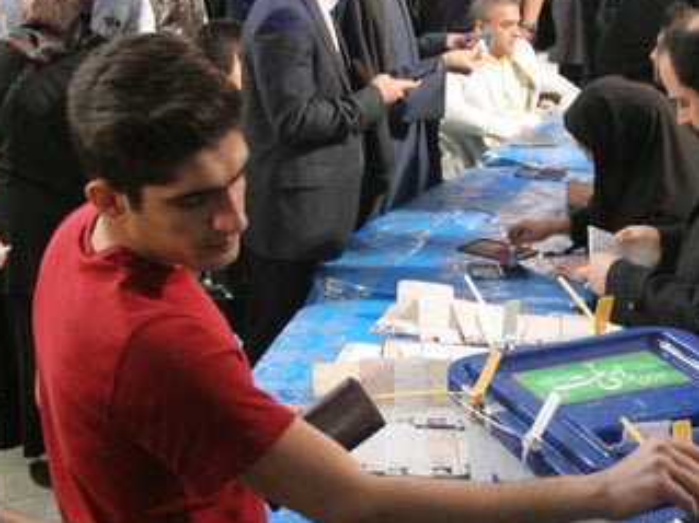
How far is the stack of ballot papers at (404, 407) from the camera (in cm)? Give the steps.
Endpoints: (313, 365), (468, 473)
Actual size ≈ 39.7 cm
Size in the image = √((468 - 313)² + (473 - 365)²) = 189 px
Focal length ≈ 1330 px
Depth = focal length × actual size / size in the image = 1330 × 39.7 / 189 = 279.4 cm
